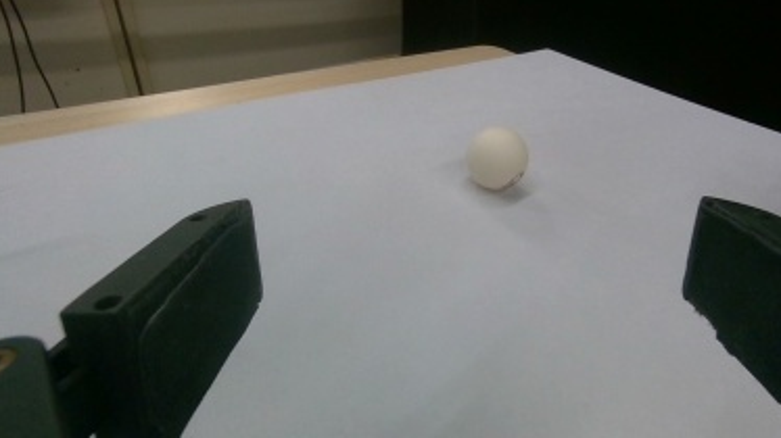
Input: Tell me how wide the white ball at column 498, row 149 is. Use cm.
Output: Just about 3.7 cm.
